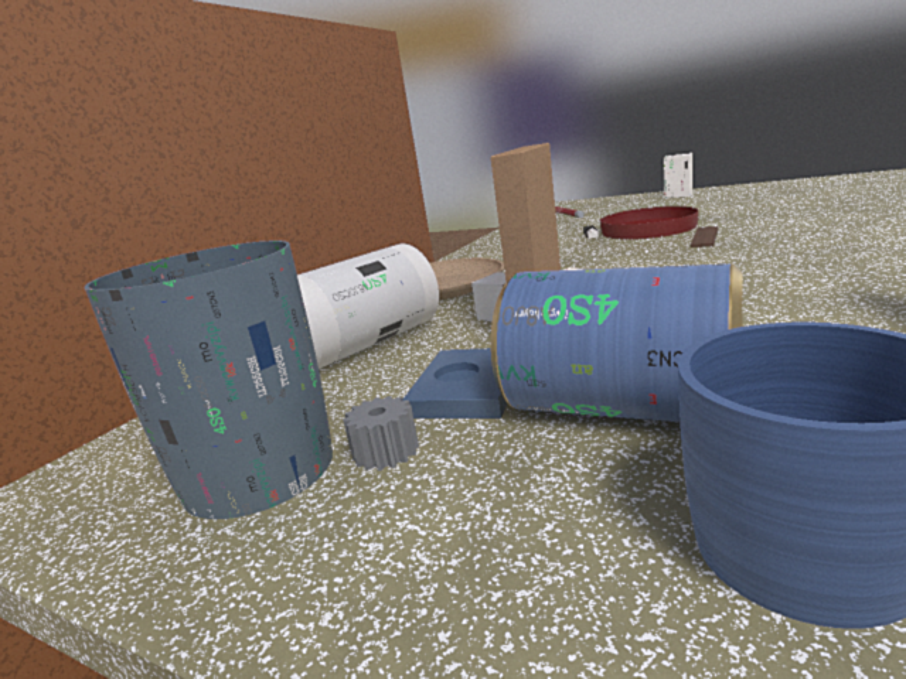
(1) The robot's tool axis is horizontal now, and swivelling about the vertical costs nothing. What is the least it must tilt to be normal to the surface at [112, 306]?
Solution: about 0°
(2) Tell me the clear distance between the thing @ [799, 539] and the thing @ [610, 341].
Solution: about 1.9 centimetres
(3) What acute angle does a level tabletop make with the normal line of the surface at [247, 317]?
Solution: about 1°
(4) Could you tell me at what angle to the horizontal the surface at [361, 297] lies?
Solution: about 68°
